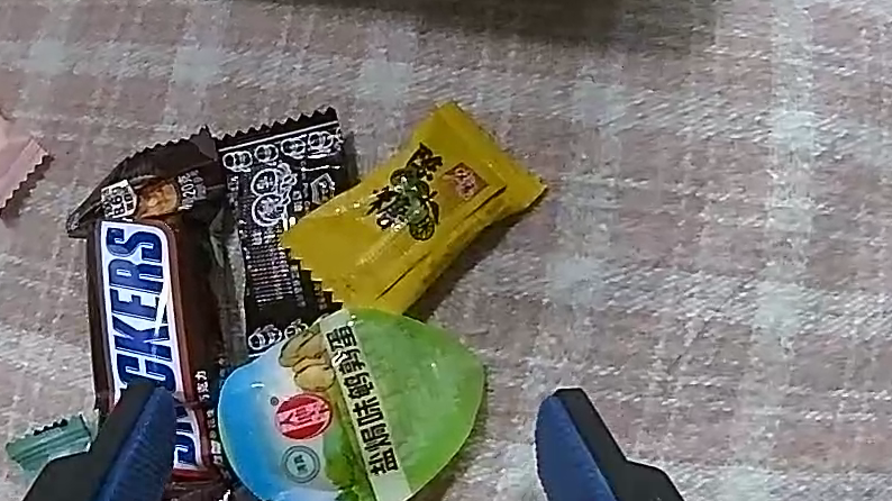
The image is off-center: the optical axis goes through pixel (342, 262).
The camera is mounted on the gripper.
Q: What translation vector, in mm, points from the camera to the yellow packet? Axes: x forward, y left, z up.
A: 136, -6, -5
